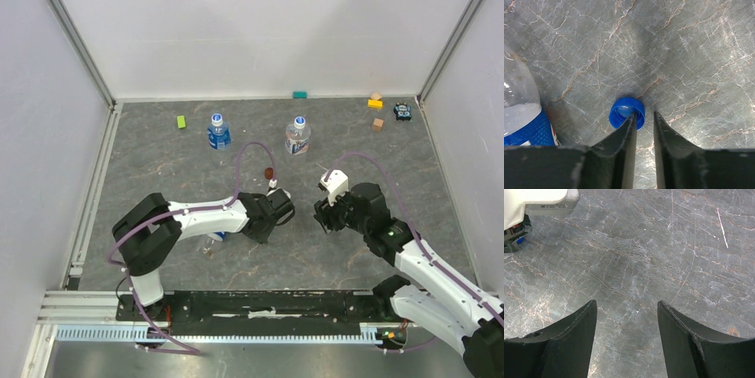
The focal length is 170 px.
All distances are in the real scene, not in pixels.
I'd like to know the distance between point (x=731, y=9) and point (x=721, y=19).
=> approx. 0.8 centimeters
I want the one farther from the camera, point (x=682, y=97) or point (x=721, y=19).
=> point (x=682, y=97)
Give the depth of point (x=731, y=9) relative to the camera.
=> approx. 10.0 centimeters
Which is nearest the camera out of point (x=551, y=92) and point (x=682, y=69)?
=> point (x=682, y=69)
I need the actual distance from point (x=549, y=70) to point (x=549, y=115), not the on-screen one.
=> approx. 5.0 centimeters
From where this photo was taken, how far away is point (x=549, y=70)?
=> approx. 14.8 centimeters
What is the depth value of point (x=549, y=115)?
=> approx. 17.4 centimeters
